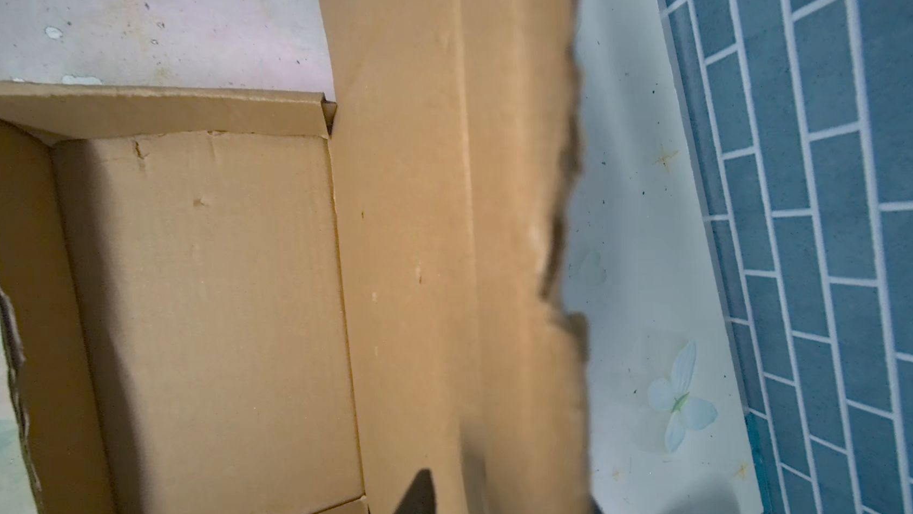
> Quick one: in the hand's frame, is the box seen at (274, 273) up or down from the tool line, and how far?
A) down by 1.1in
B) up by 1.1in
A)
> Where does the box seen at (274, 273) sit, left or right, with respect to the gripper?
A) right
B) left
B)
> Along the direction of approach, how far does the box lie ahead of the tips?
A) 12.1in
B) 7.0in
B)
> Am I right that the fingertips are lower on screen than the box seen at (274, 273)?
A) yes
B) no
A)
